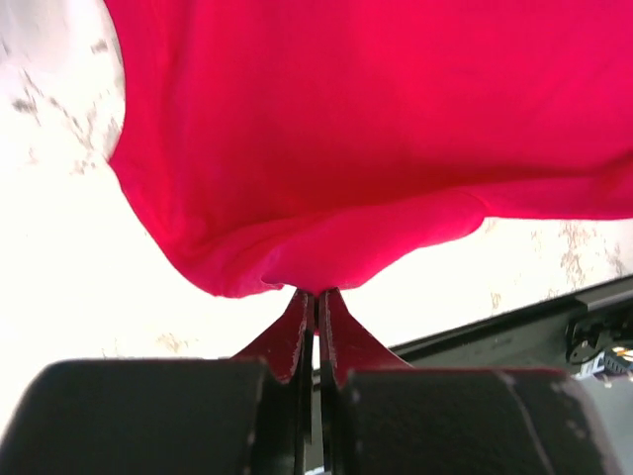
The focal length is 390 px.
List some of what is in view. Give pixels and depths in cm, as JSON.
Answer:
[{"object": "cloth", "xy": [376, 148], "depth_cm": 31.2}]

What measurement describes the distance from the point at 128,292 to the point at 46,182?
10.0 cm

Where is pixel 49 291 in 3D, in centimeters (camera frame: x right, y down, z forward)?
(-20.8, 4.0, 29.3)

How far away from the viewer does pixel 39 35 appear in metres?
0.231

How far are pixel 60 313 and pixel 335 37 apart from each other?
0.295m

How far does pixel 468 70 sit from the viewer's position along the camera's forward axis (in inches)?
12.17

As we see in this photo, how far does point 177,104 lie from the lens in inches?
10.35

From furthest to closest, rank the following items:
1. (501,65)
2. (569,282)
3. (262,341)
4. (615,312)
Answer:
1. (615,312)
2. (569,282)
3. (501,65)
4. (262,341)

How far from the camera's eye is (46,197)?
0.267 meters

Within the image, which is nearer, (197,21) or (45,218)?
(197,21)

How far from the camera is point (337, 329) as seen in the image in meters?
0.094

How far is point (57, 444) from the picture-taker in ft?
0.096

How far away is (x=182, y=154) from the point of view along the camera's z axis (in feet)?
0.908

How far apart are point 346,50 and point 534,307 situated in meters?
0.365

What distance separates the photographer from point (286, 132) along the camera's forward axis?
11.45 inches

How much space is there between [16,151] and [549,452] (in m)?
0.320

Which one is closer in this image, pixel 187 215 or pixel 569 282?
pixel 187 215

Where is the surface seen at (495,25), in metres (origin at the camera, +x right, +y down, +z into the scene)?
(0.135, -0.167, 0.300)
